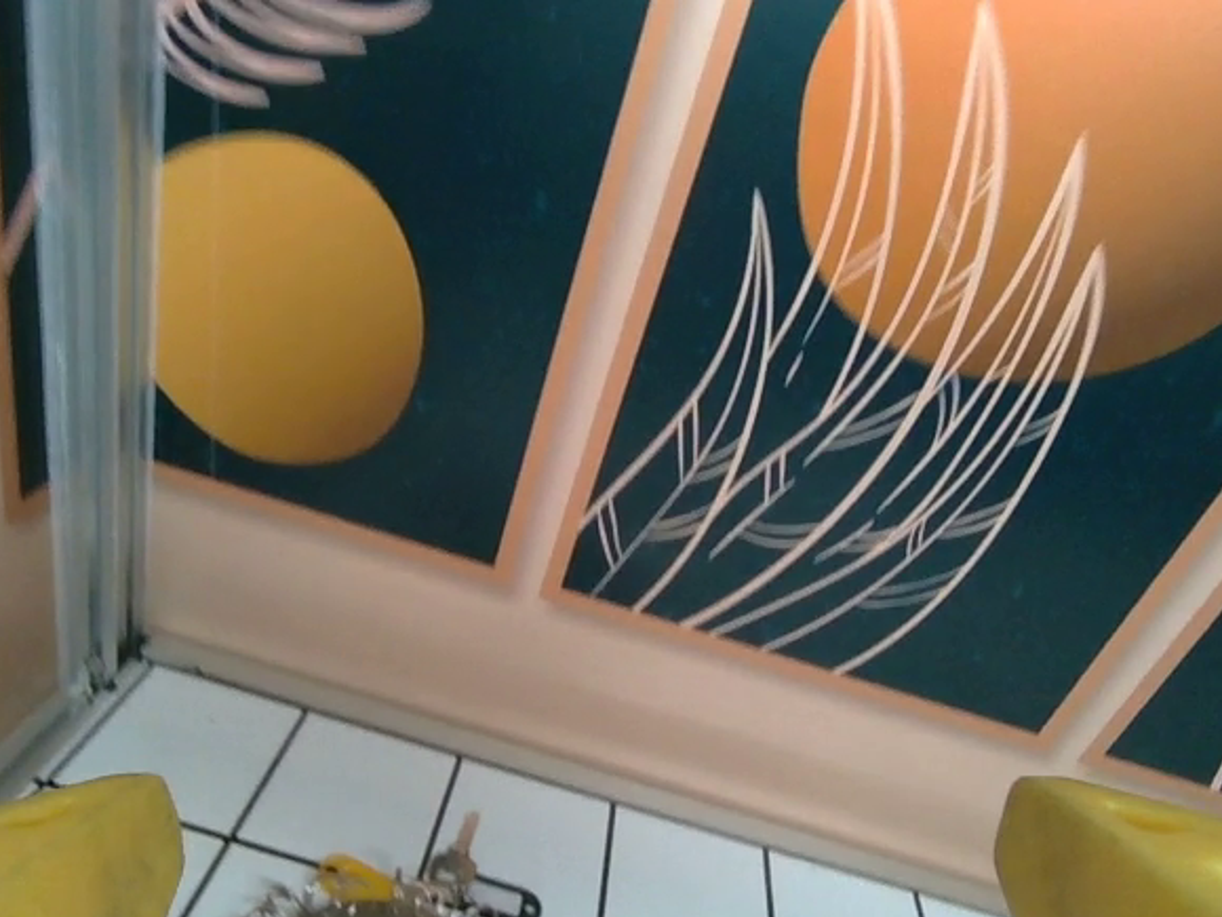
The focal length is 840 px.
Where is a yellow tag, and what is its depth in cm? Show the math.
Position in the image: (350, 880)
Edges: (319, 878), (390, 878)
Apparent span = 390 - 319 = 71 px
Actual span ~ 3.6 cm
Depth = focal length * actual span / apparent span = 840 * 3.6 / 71 = 42.6 cm
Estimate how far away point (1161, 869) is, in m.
0.07
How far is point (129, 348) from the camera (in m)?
0.45
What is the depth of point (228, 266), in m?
0.44
